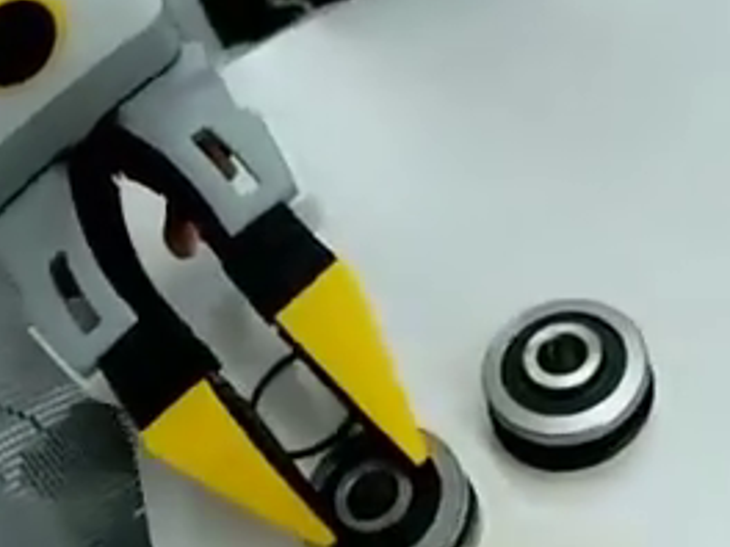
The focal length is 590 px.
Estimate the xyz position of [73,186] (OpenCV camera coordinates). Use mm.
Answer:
(-80, -24, 144)

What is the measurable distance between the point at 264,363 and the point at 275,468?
0.080 meters

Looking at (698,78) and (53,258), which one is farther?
(698,78)

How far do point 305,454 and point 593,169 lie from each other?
5.74 inches

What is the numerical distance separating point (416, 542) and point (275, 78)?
0.374 meters

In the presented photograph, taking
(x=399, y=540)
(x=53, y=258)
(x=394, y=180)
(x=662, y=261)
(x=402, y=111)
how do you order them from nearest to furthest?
(x=399, y=540), (x=53, y=258), (x=662, y=261), (x=394, y=180), (x=402, y=111)

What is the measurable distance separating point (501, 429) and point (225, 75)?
1.448ft

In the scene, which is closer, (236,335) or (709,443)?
(709,443)

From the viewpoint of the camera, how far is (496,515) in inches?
5.21

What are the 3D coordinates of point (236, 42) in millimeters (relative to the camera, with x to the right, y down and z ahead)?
(-780, -1350, 3201)

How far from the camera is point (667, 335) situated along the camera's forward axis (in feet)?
0.479

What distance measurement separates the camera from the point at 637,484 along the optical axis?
122mm

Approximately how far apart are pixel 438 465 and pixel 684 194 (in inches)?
5.08

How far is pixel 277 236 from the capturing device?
138mm

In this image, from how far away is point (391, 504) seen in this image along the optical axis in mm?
125

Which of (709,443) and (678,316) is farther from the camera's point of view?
(678,316)

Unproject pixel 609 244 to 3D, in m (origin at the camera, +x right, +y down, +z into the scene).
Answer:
(0.080, -0.010, 0.179)

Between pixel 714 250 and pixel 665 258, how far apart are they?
0.055 ft

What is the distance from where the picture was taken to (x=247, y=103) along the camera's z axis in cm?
40.6

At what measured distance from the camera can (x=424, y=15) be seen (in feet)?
1.338

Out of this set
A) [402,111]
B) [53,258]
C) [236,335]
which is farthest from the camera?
[402,111]

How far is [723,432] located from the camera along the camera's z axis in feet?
0.394

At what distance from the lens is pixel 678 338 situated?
0.473ft
